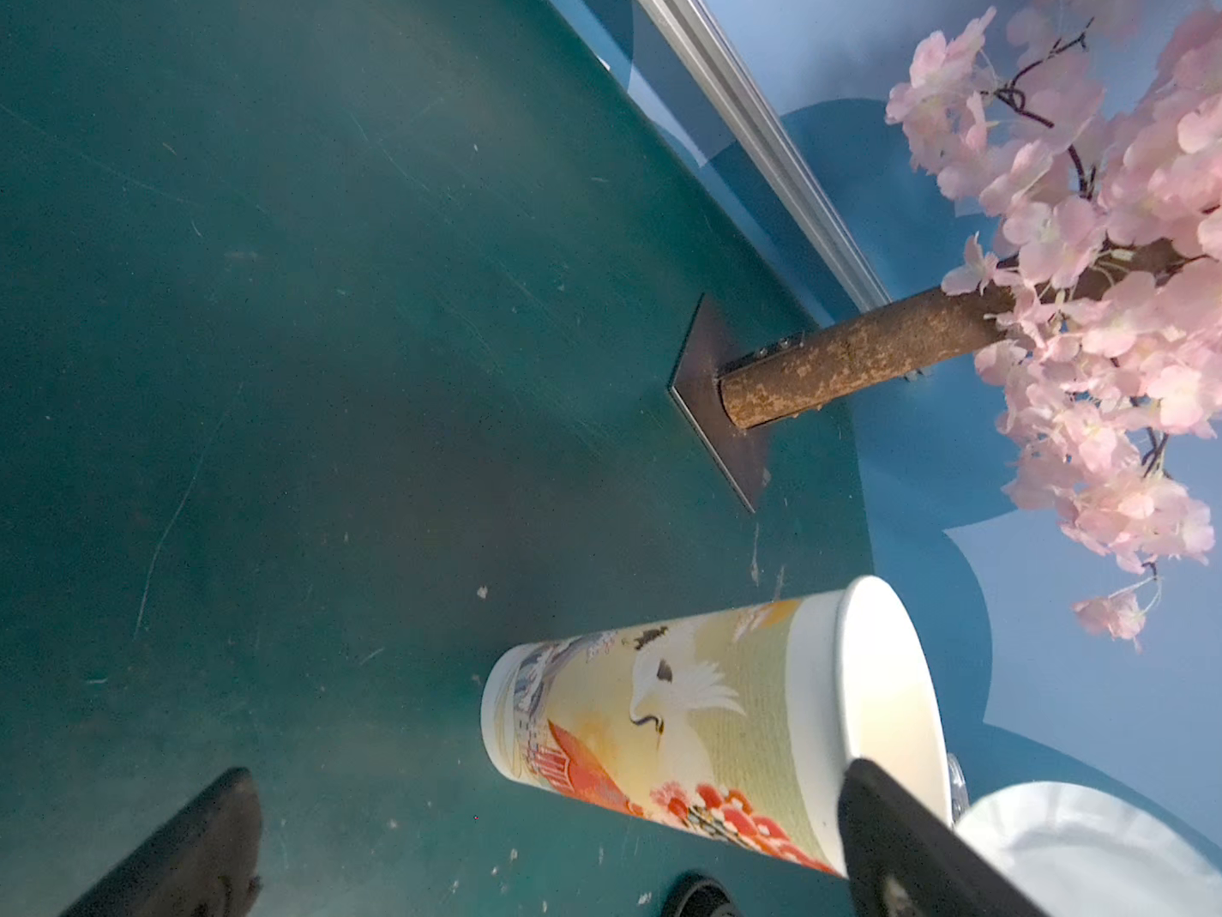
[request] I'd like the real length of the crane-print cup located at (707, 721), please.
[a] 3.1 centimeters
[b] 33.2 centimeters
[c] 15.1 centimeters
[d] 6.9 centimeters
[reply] [c] 15.1 centimeters
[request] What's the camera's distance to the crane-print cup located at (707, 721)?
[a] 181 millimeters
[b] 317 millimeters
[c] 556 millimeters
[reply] [a] 181 millimeters
